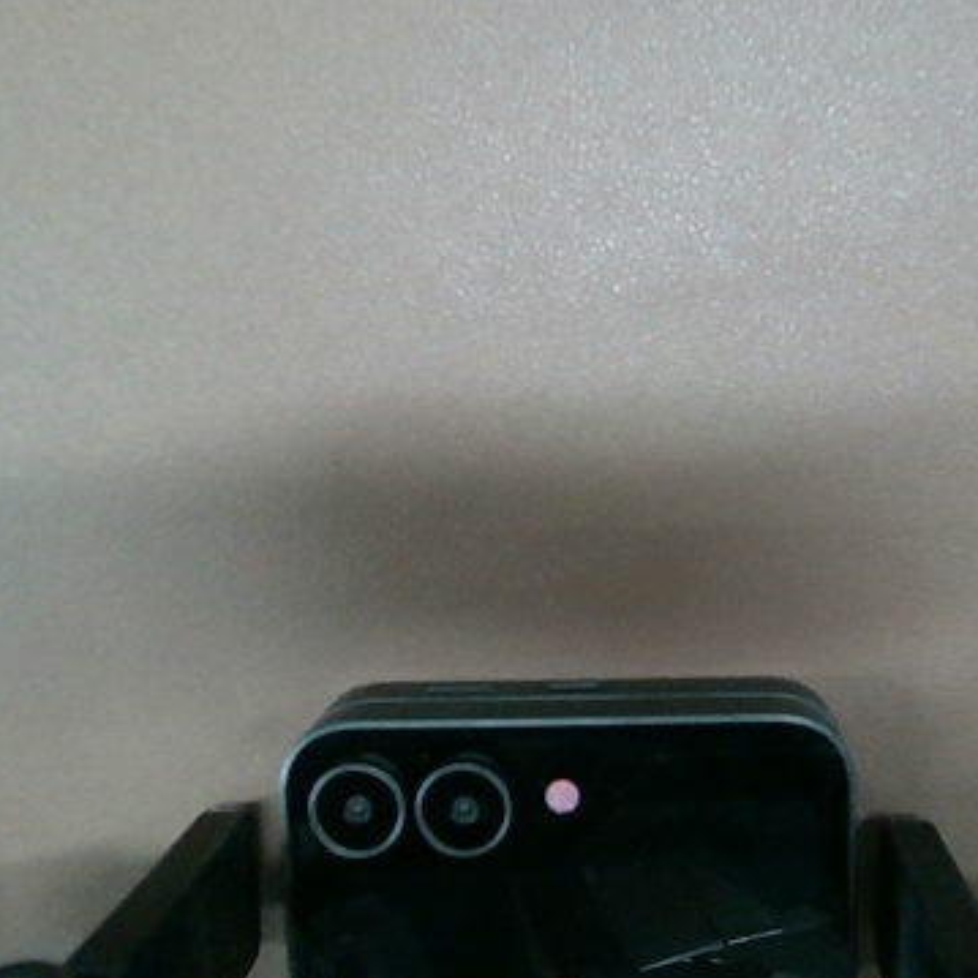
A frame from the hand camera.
Q: Distance, please: fingertips to the black flip phone @ (570, 924).
A: 0.033 m.
